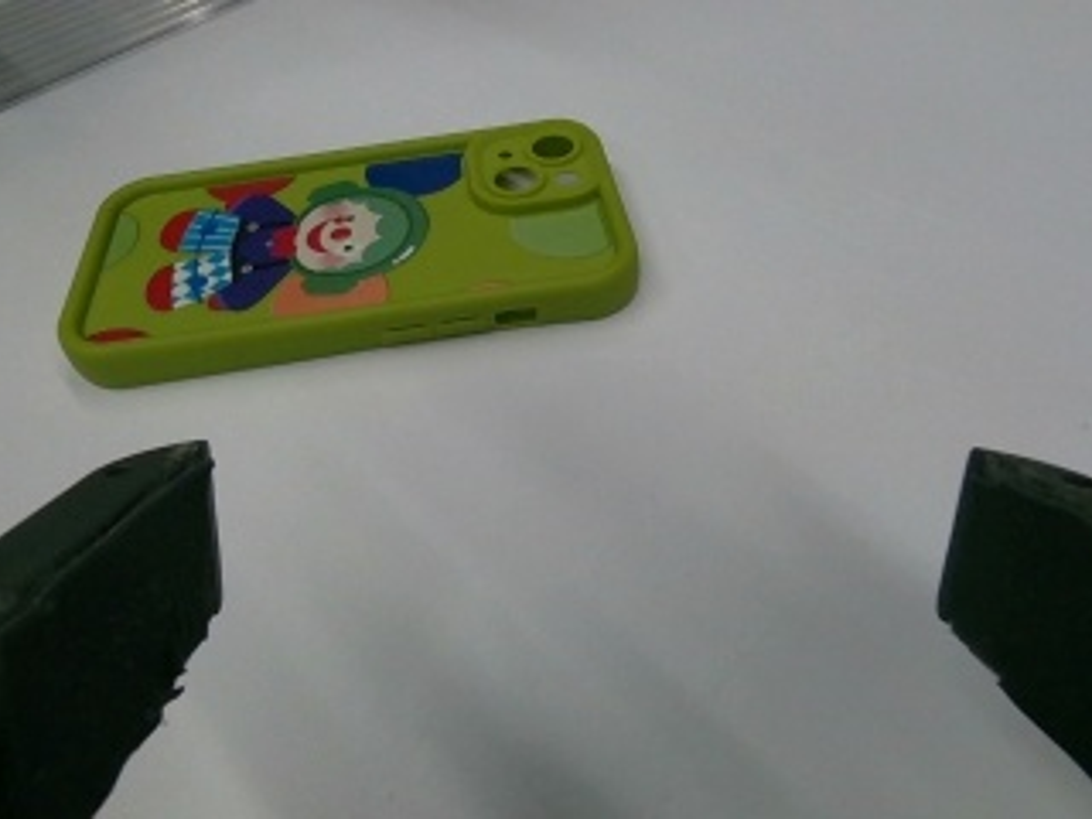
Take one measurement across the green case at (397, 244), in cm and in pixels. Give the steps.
Real size: about 15.1 cm
Opposite edges: (70, 292), (624, 211)
Size in pixels = sqrt((624 - 70)^2 + (292 - 211)^2) = 560 px
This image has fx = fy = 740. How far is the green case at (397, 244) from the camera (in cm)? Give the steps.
Distance from the camera = focal length * real size / size in pixels = 740 * 15.1 / 560 = 20.0 cm
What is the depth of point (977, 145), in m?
0.23
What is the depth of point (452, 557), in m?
0.16
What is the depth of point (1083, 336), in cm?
17.7
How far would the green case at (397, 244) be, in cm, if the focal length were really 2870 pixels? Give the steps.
Distance from the camera = focal length * real size / size in pixels = 2870 * 15.1 / 560 = 77.4 cm
